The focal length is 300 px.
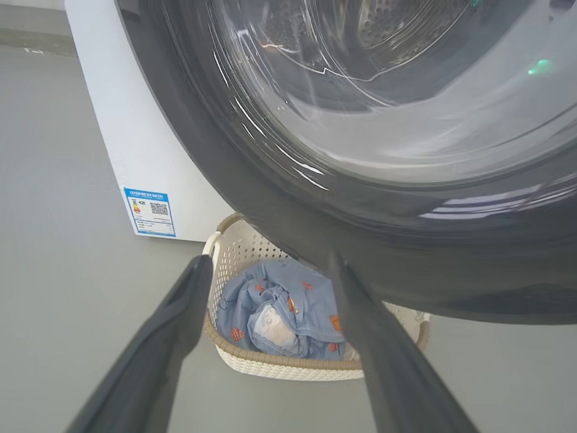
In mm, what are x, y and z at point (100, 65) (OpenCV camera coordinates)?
(-201, -162, 302)

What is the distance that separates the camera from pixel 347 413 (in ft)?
1.354

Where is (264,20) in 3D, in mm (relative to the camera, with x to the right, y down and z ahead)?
(-25, -205, 302)

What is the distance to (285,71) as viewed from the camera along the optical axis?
13.23 inches

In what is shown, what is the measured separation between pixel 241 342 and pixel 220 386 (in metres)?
0.080

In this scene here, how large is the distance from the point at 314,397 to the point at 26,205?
0.609 meters

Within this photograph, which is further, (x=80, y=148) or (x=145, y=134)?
(x=80, y=148)

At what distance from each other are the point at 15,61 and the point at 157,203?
0.872 metres

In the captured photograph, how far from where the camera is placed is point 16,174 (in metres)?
0.579

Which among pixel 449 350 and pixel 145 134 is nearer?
pixel 145 134

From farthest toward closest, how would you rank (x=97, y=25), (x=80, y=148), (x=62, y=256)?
(x=80, y=148) → (x=62, y=256) → (x=97, y=25)

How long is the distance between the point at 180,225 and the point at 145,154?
5.76 inches

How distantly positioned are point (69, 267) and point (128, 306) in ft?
0.421

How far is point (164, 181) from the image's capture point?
0.423m

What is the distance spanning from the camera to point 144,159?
0.393 m

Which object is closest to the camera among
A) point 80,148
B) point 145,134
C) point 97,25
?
point 97,25

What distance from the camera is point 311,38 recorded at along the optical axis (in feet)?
1.072

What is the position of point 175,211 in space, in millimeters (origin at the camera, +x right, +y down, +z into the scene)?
(-182, -7, 472)

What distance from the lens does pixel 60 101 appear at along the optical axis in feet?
2.526

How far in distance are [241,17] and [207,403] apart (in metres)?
0.465

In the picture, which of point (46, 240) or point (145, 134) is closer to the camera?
point (145, 134)

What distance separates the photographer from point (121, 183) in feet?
1.403

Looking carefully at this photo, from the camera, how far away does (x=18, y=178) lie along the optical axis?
1.876 feet
